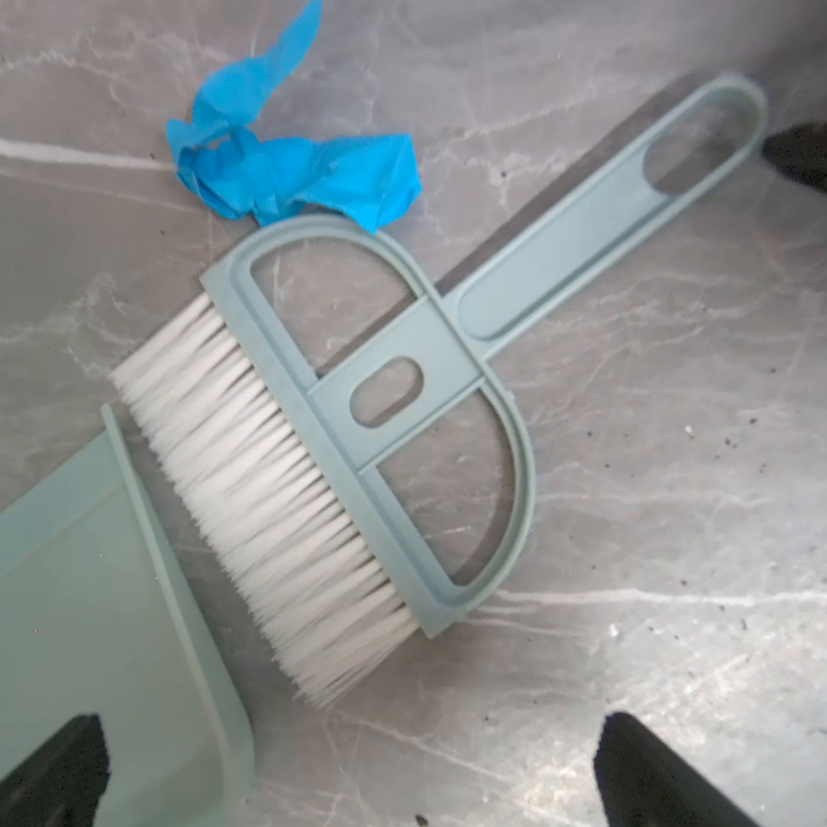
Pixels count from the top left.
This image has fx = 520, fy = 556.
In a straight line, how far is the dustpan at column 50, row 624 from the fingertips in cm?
11.5
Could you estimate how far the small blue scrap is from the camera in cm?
13.8
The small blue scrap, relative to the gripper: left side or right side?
left
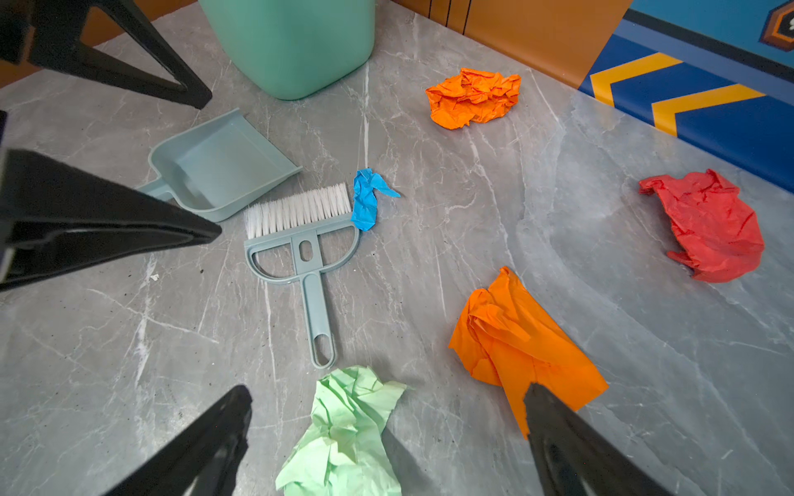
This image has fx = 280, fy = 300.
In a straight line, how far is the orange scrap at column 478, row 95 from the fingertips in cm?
34.8
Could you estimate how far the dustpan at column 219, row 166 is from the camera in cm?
31.5
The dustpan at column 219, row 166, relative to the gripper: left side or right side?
left
